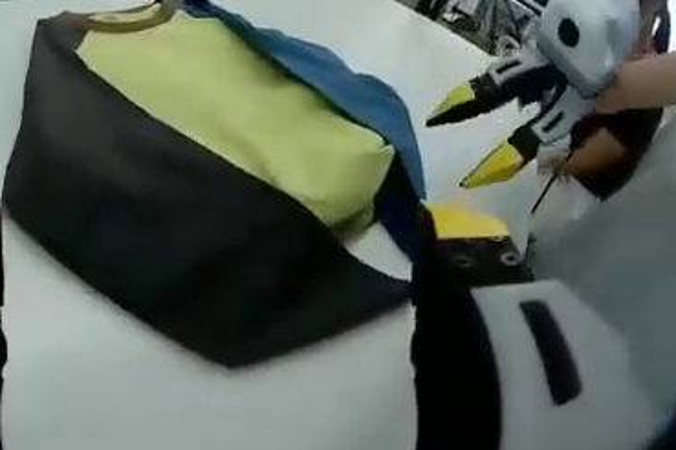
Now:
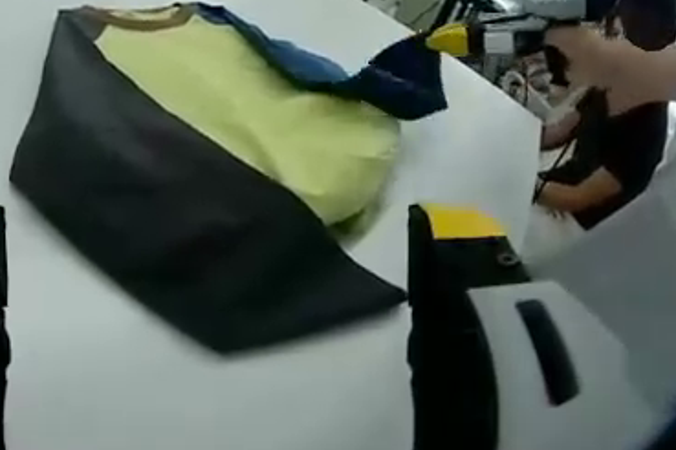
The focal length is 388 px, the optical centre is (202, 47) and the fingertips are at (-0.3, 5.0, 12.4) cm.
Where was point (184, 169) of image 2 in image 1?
[175, 180]
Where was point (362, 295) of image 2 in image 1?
[366, 298]
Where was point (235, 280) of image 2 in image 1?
[236, 292]
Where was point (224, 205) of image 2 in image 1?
[219, 214]
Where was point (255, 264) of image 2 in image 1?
[256, 274]
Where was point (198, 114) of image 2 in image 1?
[186, 118]
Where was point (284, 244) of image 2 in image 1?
[284, 250]
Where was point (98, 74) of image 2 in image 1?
[80, 84]
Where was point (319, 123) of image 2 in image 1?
[314, 118]
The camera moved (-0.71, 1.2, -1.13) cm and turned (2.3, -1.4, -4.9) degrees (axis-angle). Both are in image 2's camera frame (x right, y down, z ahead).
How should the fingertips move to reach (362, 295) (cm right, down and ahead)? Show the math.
Same point in image 1: (366, 298)
Lens distortion: too large to triangulate
Estimated depth ≈ 17.8 cm
Right of the camera ≈ 9.3 cm
Down from the camera ≈ 14.6 cm
From the fingertips = (right, down, depth) − fingertips = (9.3, 14.6, 17.8) − (-0.3, 5.0, 12.4) = (9.6, 9.6, 5.4) cm
Between the fingers? no
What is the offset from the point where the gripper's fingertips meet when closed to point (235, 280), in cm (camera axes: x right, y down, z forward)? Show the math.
Same point in image 1: (236, 292)
Lens distortion: too large to triangulate
Estimated depth ≈ 17.7 cm
Right of the camera ≈ 1.7 cm
Down from the camera ≈ 12.4 cm
From the fingertips = (right, down, depth) − fingertips = (1.7, 12.4, 17.7) − (-0.3, 5.0, 12.4) = (2.0, 7.4, 5.3) cm
Between the fingers? no
